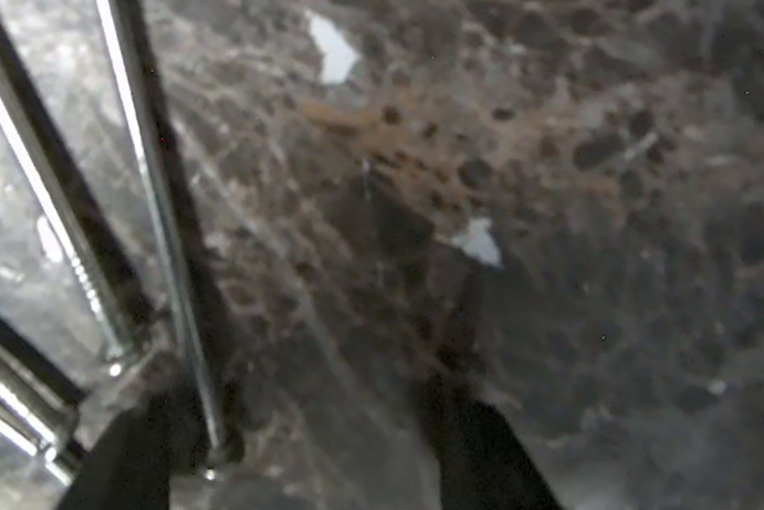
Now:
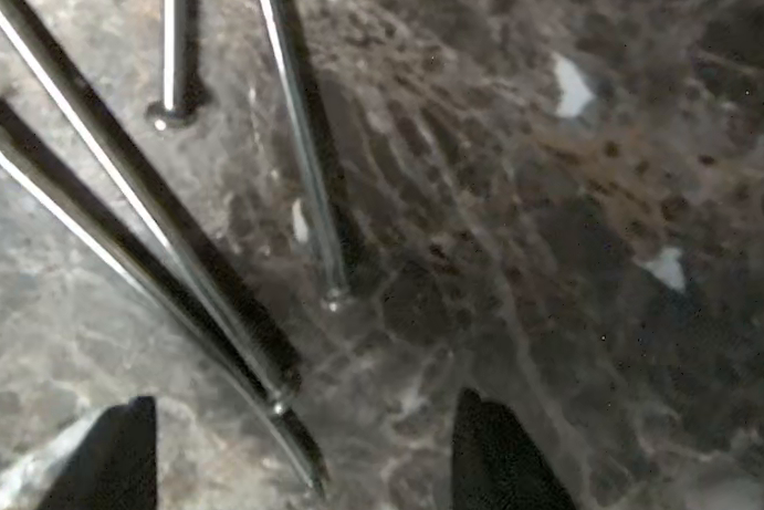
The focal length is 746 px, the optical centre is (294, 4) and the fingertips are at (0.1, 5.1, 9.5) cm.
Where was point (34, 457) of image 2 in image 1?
out of view
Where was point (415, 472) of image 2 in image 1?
[236, 499]
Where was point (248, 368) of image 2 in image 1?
[14, 411]
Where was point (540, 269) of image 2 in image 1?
[333, 260]
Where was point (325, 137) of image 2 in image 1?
[55, 140]
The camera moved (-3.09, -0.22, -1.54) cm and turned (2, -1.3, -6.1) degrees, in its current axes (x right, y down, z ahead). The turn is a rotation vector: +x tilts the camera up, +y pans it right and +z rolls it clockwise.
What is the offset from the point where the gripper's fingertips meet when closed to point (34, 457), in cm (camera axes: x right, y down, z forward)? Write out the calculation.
Same point in image 1: out of view, so can't triangulate
Depth ≈ 11.7 cm
Right of the camera ≈ -4.1 cm
Down from the camera ≈ 6.6 cm
Offset = (right, down, depth) - fingertips = (-4.1, 6.6, 11.7) - (0.1, 5.1, 9.5) = (-4.2, 1.5, 2.2) cm
Is that point where the fingertips would close? no
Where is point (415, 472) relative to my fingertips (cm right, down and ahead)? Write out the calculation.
Same point in image 1: (236, 499)
Lens distortion: small
With the camera's turn undone = (236, 499) rotated by (-2, 1.3, 6.1) degrees = (197, 528)
Shift in x = 197 - 415 = -218 px
Pixels from centre = 197 - 294 = -97 px
Depth = (focal length · move right - pixels from centre · move ahead) / shift = (746 · (-3.09) - (-97) · (-1.54)) / (-218) = (-2305.14 - 149.38) / (-218) = -2454.52 / (-218) = 11.3 cm
Right of the camera ≈ 1.8 cm
Down from the camera ≈ 6.6 cm
Offset = (right, down, depth) - fingertips = (1.8, 6.6, 11.3) - (0.1, 5.1, 9.5) = (1.7, 1.5, 1.8) cm
Is that point where the fingertips would close? no
